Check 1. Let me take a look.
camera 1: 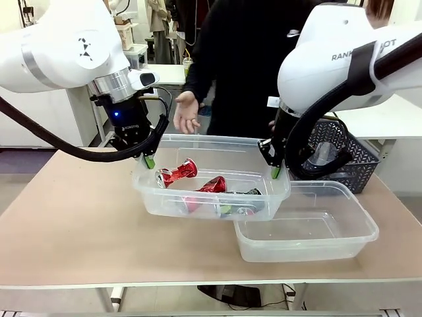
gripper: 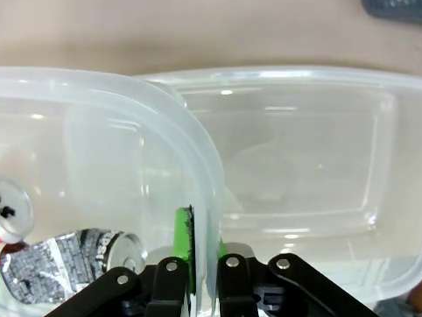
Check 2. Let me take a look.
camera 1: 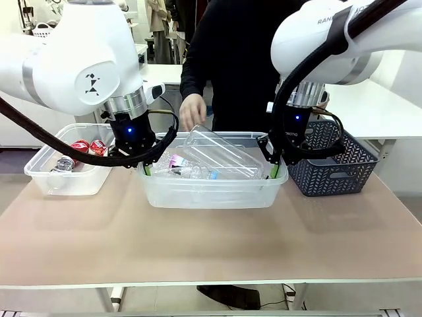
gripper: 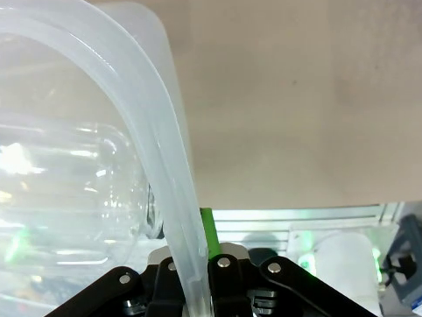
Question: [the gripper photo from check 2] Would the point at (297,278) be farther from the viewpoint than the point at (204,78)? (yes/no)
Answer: No

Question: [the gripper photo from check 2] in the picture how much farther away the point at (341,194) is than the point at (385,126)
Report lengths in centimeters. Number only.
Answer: 5.6

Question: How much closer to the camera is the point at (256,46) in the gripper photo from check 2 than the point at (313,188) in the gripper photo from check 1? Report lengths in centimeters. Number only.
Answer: 6.4

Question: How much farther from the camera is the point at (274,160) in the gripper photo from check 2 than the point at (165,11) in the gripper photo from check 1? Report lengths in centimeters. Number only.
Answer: 6.4

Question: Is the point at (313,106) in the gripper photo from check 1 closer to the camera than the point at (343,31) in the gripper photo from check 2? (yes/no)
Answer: No

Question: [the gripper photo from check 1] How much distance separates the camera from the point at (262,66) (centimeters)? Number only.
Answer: 29.2

